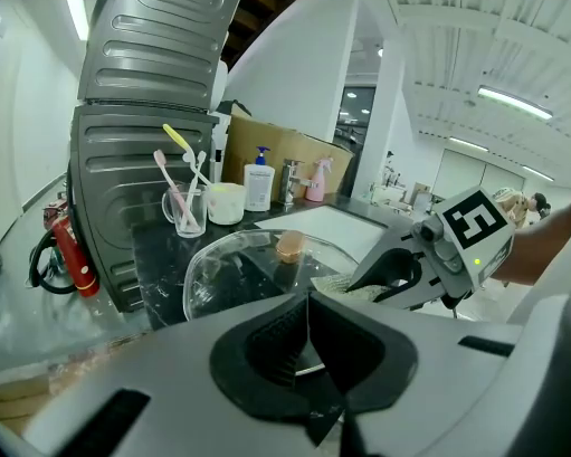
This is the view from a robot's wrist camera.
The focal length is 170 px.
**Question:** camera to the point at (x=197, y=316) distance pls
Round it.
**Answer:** 18 centimeters.

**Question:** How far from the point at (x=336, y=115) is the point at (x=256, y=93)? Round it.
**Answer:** 97 centimeters.

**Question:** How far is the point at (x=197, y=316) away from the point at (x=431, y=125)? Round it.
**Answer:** 646 centimeters.

